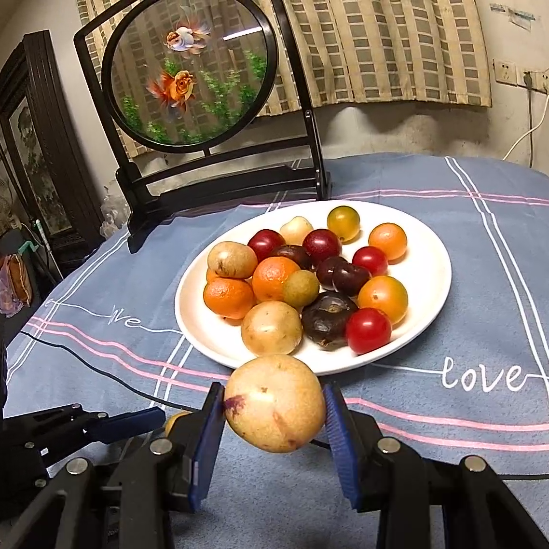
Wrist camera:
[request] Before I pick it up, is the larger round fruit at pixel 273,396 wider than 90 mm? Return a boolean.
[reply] False
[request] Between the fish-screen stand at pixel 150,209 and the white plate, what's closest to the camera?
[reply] The white plate
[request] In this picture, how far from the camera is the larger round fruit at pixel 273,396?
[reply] About 103 mm
